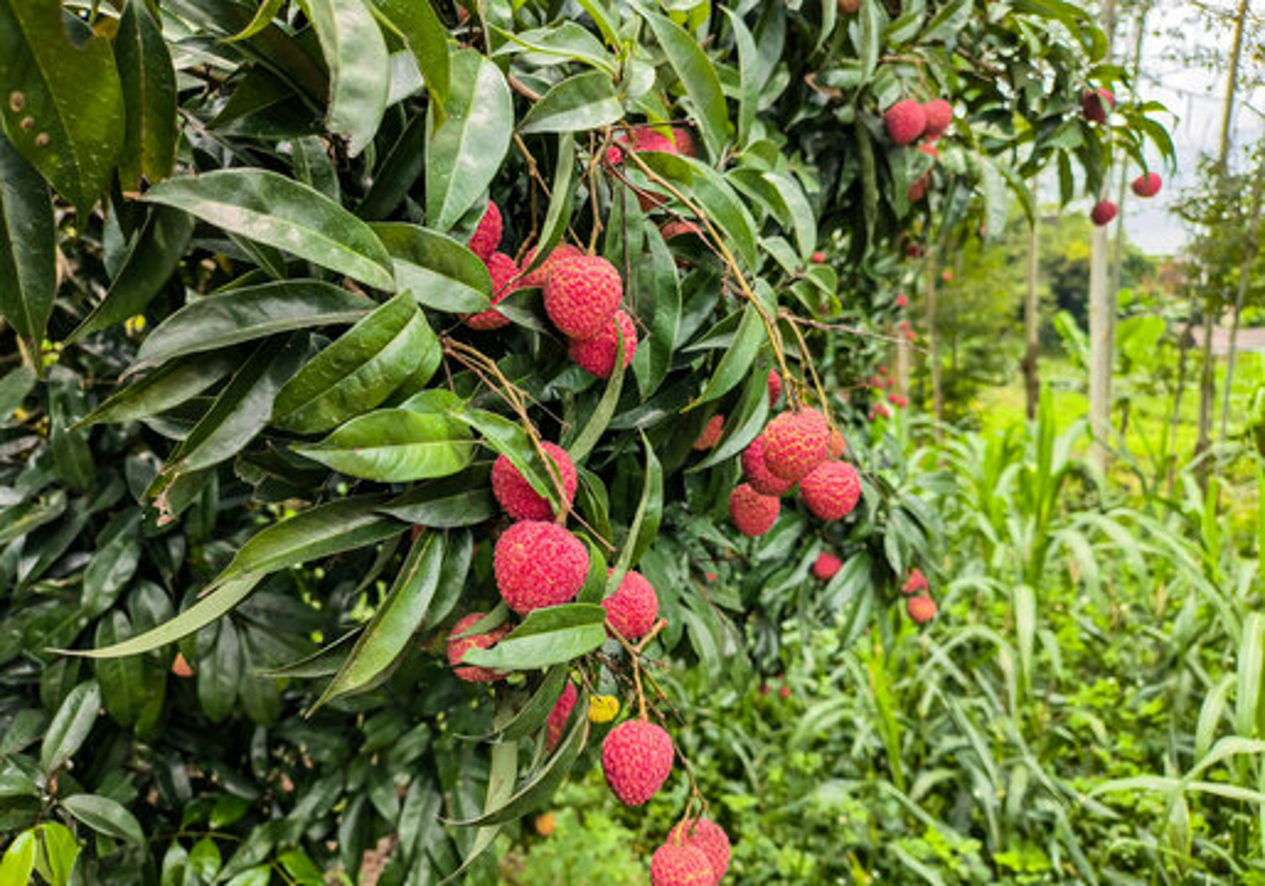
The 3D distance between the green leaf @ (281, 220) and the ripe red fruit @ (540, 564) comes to 15.0 cm.
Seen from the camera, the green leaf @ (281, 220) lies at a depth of 34.6 cm.
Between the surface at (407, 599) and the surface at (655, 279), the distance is 18.2 cm.
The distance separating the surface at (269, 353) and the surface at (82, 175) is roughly 9.0 cm.
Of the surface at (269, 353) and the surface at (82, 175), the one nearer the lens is the surface at (82, 175).
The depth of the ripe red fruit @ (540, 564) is 37.8 cm.
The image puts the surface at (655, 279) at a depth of 46.3 cm.
